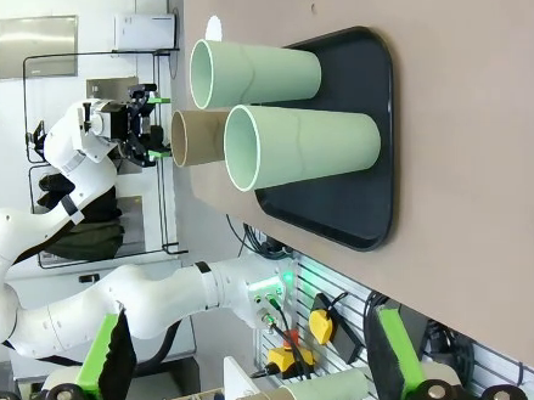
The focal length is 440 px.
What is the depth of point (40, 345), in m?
0.87
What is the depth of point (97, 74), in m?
3.88
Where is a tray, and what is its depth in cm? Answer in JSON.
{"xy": [347, 209], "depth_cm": 55.0}
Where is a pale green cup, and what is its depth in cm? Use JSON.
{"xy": [274, 145], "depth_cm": 41.0}
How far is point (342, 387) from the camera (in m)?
0.75
